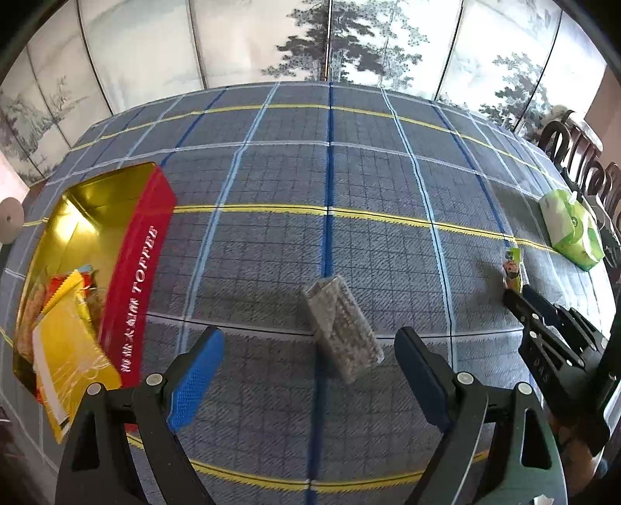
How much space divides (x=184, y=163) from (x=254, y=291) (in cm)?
19.4

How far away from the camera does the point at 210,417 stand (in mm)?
129

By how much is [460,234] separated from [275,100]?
1.092 ft

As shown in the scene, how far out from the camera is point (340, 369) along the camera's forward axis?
0.12m

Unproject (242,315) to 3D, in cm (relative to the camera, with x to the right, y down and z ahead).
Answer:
(-4.8, 3.7, 16.4)

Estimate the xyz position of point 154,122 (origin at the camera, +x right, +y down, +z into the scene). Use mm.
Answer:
(-279, -254, 308)

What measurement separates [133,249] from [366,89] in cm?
45.7

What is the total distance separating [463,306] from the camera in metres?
0.17

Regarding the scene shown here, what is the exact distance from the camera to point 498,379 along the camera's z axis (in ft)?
0.45

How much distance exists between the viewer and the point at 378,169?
0.787 feet

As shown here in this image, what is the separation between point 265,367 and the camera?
0.485ft

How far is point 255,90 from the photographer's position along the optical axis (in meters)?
0.35

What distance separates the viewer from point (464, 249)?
19.6 cm

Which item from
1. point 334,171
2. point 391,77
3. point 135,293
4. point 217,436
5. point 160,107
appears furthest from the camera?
point 391,77

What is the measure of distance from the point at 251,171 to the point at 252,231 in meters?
0.08

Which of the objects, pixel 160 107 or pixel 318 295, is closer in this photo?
pixel 318 295

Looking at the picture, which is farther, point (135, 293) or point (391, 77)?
point (391, 77)

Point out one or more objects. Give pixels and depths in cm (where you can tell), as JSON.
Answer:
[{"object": "red toffee tin", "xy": [136, 280], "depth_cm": 14.7}, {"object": "yellow snack packet", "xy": [66, 350]}, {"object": "plaid-clothed worktop", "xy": [330, 175], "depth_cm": 23.1}, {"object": "grey speckled snack bar", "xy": [342, 323], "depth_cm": 13.0}]
